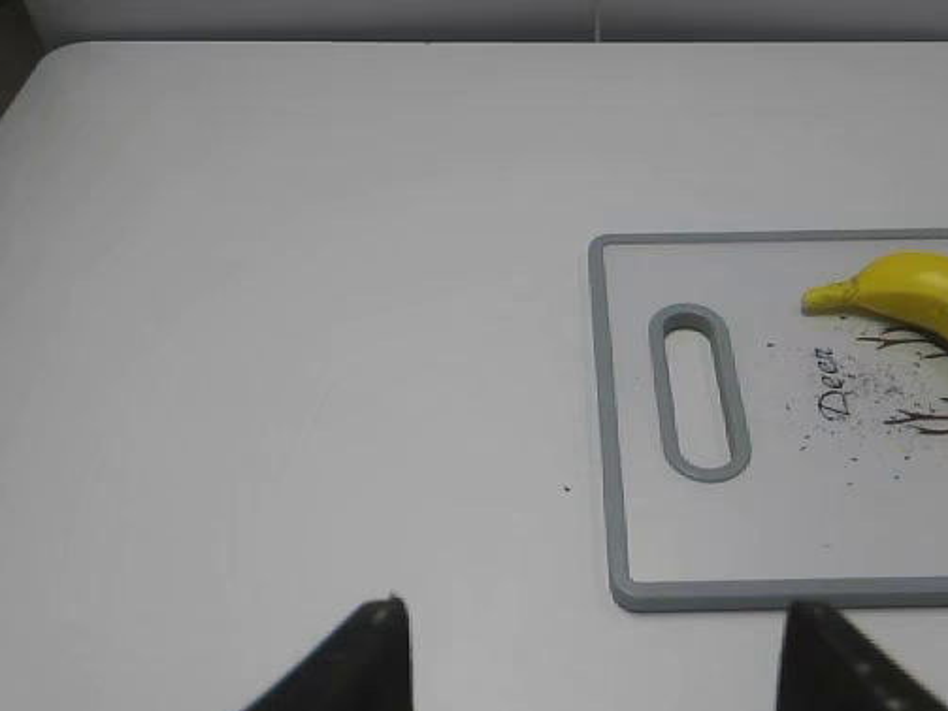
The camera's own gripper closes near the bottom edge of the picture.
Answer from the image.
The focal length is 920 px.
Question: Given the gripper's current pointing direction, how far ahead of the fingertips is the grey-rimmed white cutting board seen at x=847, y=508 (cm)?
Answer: 25.6 centimeters.

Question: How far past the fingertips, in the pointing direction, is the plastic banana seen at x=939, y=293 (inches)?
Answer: 13.2 inches.

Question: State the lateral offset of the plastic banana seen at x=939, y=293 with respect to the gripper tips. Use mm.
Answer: 167 millimeters to the right.

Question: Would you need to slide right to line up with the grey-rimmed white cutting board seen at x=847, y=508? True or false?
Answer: True.

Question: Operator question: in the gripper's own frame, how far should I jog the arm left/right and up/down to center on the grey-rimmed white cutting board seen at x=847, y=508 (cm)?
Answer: 11.0 centimeters to the right, 9.9 centimeters down.

